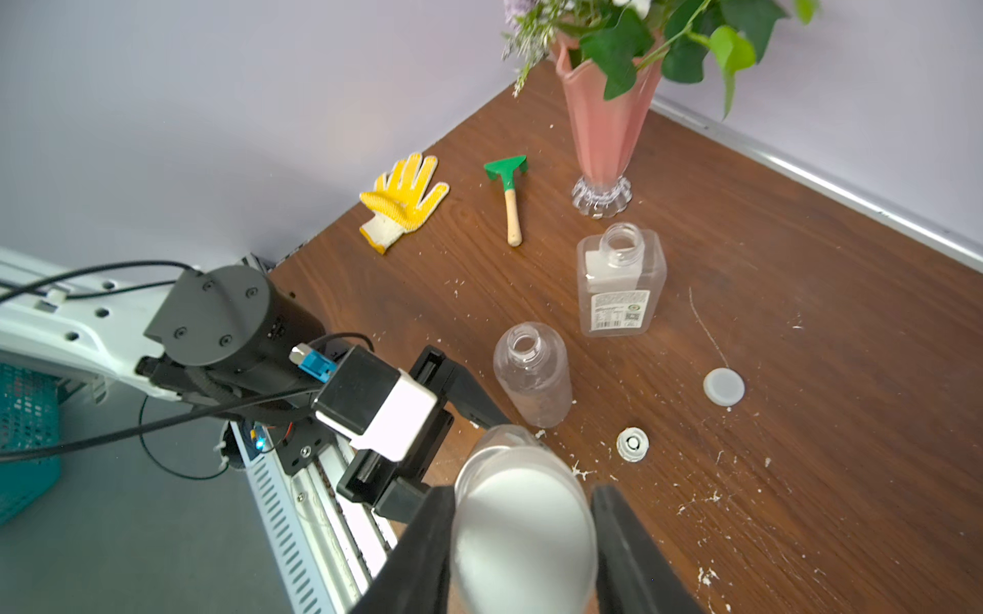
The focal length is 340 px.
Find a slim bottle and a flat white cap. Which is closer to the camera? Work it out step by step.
Slim bottle: at (531, 379), depth ≈ 31.1 cm
Flat white cap: at (723, 387), depth ≈ 40.4 cm
Compare the depths: 31.1 < 40.4
Closer to the camera: slim bottle
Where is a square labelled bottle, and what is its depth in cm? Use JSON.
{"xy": [619, 286], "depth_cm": 36.0}
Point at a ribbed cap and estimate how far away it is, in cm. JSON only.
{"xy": [633, 443], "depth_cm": 38.4}
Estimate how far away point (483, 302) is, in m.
0.51
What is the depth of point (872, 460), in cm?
35.8
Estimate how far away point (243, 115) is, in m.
0.52
